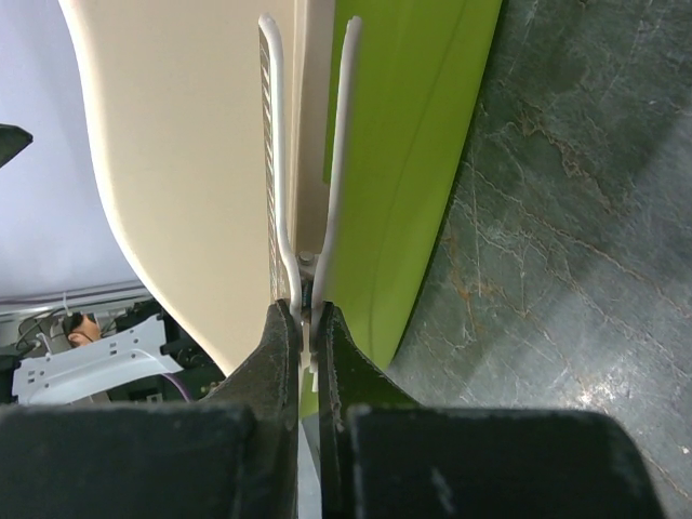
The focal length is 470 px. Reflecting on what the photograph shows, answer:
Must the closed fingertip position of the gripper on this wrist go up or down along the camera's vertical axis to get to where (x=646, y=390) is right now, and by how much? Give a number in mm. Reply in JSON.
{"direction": "down", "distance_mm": 20}

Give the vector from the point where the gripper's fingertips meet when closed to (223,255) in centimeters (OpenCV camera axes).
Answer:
(-3.6, -1.9, 2.7)

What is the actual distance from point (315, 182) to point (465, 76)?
8.7 centimetres

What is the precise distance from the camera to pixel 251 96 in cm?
13.7

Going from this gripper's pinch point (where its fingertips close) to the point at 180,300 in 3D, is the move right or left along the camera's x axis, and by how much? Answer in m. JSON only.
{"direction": "left", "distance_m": 0.057}

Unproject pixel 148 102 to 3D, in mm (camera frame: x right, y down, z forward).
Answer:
(-60, -48, 137)

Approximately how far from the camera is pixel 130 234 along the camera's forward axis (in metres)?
0.164

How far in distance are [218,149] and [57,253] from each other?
2.658 ft

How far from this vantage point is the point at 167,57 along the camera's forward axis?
0.130 m

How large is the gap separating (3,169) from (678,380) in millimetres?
815

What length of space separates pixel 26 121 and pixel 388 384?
73.3 centimetres

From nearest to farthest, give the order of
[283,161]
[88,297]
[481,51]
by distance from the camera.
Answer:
1. [283,161]
2. [481,51]
3. [88,297]

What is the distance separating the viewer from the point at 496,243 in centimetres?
19.2

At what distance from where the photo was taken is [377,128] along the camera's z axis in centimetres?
15.8

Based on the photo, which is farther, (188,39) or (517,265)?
(517,265)

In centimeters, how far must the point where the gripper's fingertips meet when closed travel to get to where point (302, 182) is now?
4.5

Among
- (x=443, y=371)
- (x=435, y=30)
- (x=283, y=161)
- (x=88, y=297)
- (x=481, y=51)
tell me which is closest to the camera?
(x=283, y=161)

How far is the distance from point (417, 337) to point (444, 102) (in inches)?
5.53

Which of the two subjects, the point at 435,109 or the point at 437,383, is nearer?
the point at 435,109

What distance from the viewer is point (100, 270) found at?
870 millimetres

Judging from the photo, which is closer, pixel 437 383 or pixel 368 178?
pixel 368 178

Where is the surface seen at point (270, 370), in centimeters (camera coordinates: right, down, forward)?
(-1.5, 2.2, 9.0)

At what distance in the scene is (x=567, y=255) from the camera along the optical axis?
0.159 meters

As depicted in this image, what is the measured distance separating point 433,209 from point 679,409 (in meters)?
0.119

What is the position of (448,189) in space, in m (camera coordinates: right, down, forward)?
(0.046, -0.032, 0.215)

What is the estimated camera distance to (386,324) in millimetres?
258

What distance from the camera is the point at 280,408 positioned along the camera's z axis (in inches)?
2.82
